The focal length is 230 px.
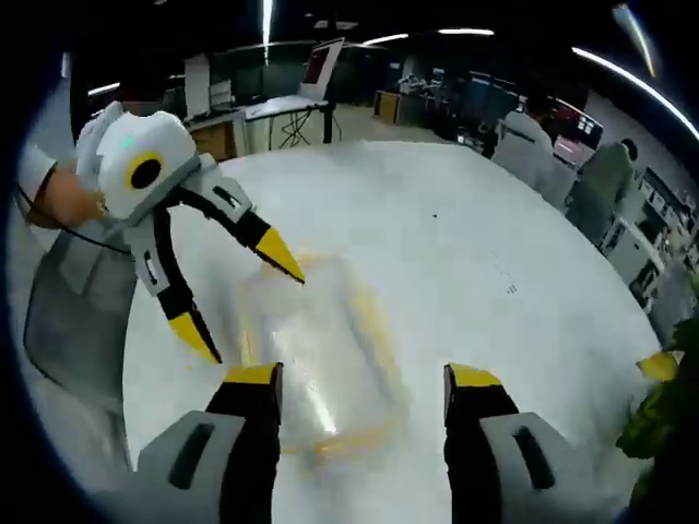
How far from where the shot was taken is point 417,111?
4.345 meters

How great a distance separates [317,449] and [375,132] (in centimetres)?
432.2

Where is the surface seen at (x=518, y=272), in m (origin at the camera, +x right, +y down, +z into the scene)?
(0.294, 0.013, 0.350)

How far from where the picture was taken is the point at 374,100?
4.408 m

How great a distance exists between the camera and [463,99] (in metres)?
3.642

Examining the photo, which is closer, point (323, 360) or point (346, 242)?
point (323, 360)

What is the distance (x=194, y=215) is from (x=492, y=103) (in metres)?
5.296

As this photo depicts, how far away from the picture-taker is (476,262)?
1.171ft

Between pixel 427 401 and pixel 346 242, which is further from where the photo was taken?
pixel 346 242

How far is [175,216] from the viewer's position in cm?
39.4

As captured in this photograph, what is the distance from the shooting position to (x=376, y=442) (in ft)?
0.568

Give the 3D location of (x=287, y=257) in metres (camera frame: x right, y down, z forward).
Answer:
(-0.053, -0.006, 0.171)

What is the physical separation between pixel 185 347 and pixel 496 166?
115.1cm

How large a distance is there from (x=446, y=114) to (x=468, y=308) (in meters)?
5.412

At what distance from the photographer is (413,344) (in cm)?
25.2

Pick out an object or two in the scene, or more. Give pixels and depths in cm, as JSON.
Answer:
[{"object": "container", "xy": [317, 338], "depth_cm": 24.9}]

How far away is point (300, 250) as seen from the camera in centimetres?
34.3
